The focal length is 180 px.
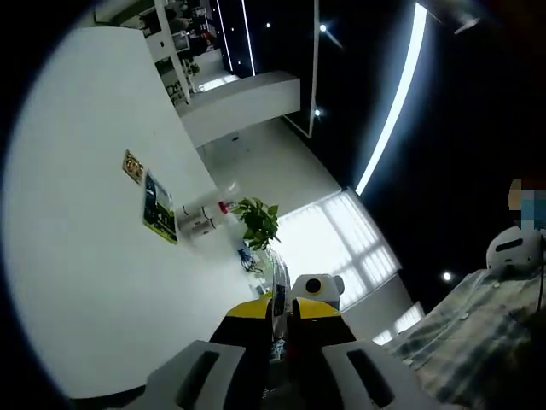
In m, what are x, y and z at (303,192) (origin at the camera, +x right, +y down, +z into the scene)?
(0.372, -0.398, 3.059)

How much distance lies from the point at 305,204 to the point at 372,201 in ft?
4.056

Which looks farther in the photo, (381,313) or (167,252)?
(381,313)

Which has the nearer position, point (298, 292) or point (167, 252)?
point (298, 292)

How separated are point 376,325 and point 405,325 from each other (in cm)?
61.6

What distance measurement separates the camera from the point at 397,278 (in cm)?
240.0

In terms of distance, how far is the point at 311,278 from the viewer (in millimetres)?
255

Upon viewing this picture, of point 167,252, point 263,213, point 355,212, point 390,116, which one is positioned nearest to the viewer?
point 167,252

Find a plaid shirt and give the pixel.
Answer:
(465, 333)

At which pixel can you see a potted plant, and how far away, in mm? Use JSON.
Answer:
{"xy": [258, 220], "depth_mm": 1189}

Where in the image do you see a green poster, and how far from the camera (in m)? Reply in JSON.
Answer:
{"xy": [159, 207], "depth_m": 0.332}

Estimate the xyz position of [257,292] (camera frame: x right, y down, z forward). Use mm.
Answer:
(-152, 479, 1053)

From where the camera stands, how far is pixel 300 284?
0.833ft

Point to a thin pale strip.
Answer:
[278,295]

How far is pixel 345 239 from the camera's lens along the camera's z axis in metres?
2.732

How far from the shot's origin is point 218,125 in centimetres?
255.4

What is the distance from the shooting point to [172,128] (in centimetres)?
64.8

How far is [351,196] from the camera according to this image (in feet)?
10.008

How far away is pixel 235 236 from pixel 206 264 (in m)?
0.790

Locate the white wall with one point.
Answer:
(77, 256)

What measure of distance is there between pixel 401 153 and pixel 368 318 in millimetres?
2429

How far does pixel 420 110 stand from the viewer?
1380mm
